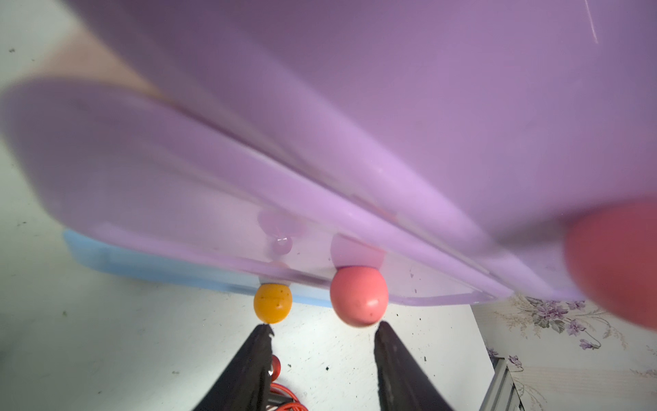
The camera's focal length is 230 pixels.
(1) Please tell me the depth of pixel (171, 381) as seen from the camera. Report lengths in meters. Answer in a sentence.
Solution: Seen from the camera, pixel (171, 381) lies at a depth of 0.134 meters.
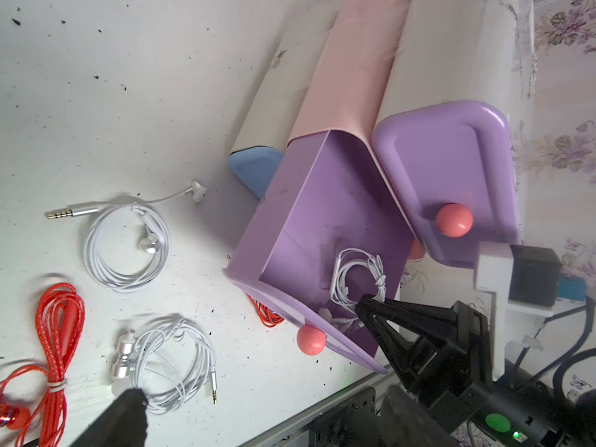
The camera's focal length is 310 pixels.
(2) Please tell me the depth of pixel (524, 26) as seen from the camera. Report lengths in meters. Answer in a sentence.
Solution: Seen from the camera, pixel (524, 26) lies at a depth of 0.250 meters.
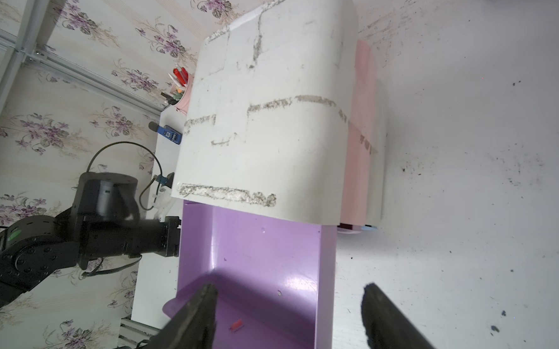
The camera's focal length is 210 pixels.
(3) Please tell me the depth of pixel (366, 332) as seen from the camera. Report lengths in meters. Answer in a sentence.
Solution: Seen from the camera, pixel (366, 332) lies at a depth of 0.090 meters.
